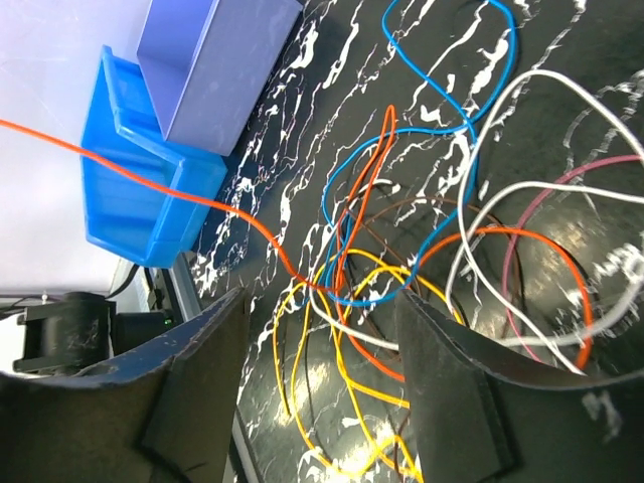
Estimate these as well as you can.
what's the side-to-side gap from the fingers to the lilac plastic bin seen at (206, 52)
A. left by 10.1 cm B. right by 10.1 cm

A

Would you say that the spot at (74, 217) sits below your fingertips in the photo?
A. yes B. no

B

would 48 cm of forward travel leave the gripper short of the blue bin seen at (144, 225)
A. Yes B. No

B

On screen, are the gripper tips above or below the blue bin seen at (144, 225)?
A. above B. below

B

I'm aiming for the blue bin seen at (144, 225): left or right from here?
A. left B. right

A

